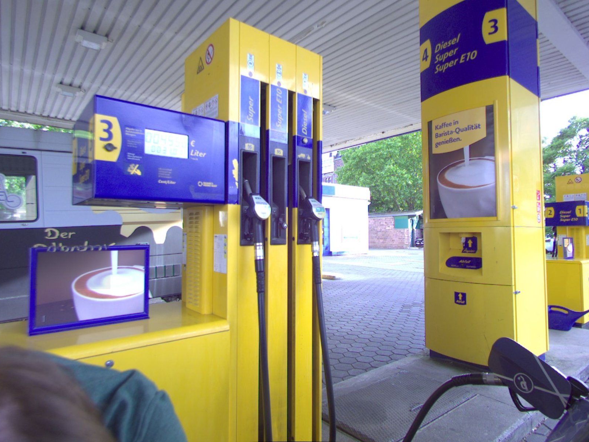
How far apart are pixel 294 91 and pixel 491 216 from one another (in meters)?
2.50

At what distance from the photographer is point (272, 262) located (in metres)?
10.7

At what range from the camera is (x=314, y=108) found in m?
2.06

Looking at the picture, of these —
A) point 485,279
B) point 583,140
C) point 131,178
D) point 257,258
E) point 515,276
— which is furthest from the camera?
point 583,140

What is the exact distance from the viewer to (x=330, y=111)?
74.9 inches

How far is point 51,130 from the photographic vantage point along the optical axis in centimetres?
465

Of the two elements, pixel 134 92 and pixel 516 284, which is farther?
pixel 516 284

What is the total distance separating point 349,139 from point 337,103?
12083mm

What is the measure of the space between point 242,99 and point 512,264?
1947 centimetres

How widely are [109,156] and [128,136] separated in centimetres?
11

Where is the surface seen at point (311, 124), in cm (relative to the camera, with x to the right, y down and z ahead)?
(9, -51, 202)

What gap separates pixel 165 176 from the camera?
146 cm

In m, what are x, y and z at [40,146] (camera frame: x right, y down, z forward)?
(-3.10, -0.88, 4.46)

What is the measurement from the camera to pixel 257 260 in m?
19.8

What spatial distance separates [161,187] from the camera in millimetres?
1457

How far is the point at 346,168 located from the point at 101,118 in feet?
135

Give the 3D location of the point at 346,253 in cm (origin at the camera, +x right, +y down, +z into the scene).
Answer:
(343, 205, 2420)

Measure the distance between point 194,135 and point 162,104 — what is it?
200 millimetres

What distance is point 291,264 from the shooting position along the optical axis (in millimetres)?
10505

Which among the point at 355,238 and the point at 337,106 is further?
the point at 355,238

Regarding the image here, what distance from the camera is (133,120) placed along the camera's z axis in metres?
1.20

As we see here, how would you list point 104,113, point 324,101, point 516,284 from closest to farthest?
point 104,113 → point 324,101 → point 516,284

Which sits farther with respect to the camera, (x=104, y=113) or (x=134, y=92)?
(x=104, y=113)
